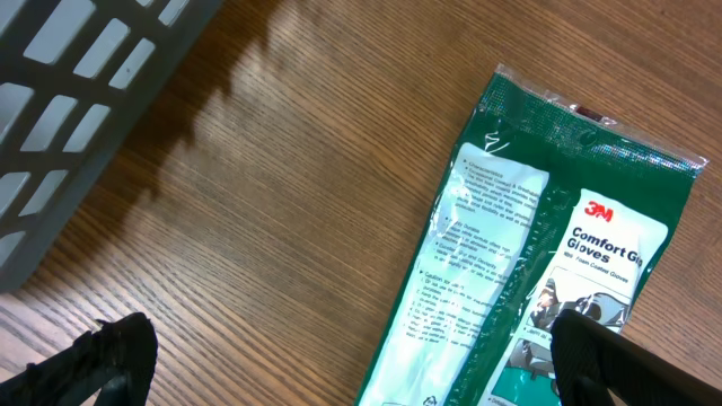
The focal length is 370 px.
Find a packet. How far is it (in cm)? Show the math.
Pixel: (562, 193)
Opposite edges: (423, 232), (623, 324)
Apparent size = √((623 − 423)² + (324 − 232)²) = 220 px
Physical size ≈ 12.8 cm
Depth = focal length × physical size / apparent size = 370 × 12.8 / 220 = 21.5 cm
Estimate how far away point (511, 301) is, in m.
0.21
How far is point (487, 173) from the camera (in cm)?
21.0
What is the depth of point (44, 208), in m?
0.18
